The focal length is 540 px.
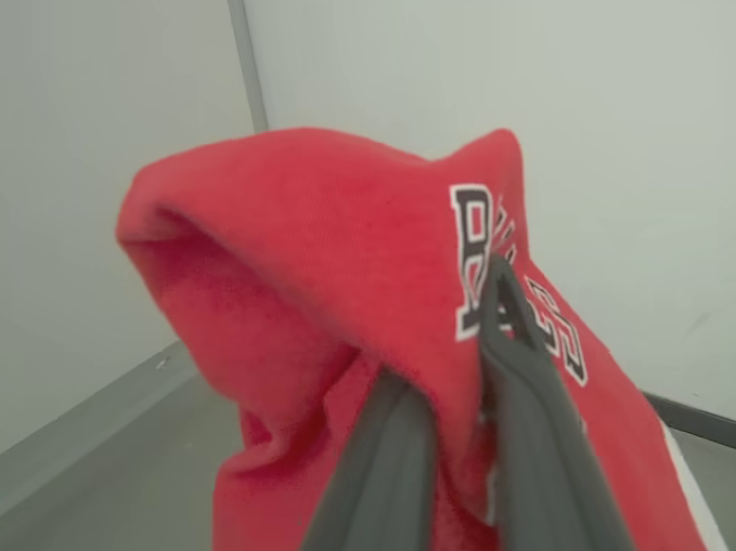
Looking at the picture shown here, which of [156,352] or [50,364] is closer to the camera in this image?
[50,364]

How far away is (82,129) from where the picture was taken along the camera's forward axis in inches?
32.29

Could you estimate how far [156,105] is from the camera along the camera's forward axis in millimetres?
903

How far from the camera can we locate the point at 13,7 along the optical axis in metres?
0.738

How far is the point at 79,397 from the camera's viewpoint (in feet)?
2.832

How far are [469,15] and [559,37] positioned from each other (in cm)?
13.1

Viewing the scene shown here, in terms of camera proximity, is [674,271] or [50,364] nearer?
[674,271]

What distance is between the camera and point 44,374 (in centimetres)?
82.0

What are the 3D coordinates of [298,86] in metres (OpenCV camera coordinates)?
(-0.114, -0.325, 0.959)

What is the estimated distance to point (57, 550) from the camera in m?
0.776

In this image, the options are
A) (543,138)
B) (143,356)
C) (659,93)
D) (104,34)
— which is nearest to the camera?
(659,93)

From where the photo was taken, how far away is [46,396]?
82.6 cm

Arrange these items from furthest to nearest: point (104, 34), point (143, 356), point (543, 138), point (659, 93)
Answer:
point (143, 356) > point (104, 34) > point (543, 138) > point (659, 93)

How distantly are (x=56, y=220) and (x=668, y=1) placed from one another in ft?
2.724

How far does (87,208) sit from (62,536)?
469 mm

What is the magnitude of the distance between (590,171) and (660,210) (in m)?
0.105

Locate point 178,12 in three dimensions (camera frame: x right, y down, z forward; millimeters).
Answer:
(-296, -417, 910)

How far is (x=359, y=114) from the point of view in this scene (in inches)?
35.45

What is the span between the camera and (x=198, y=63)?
95.2 centimetres

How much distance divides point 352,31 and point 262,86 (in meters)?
0.235

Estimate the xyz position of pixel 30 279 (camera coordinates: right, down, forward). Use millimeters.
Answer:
(-455, 7, 793)

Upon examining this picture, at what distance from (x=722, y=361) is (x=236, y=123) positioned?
890 mm

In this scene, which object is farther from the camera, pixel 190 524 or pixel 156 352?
pixel 156 352
